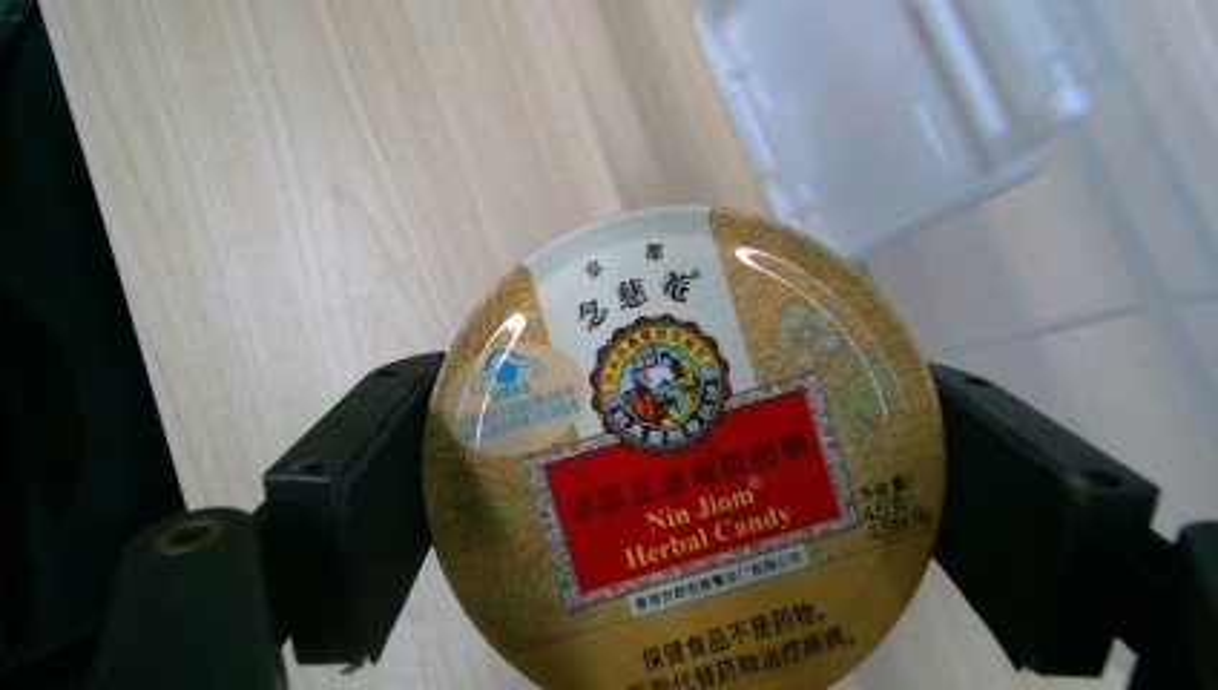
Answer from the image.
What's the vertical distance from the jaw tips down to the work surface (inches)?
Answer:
The tips are 2.7 in up.
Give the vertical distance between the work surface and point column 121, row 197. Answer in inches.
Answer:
Its height is 0.0 in.
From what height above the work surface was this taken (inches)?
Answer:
The camera is at 7.2 in.
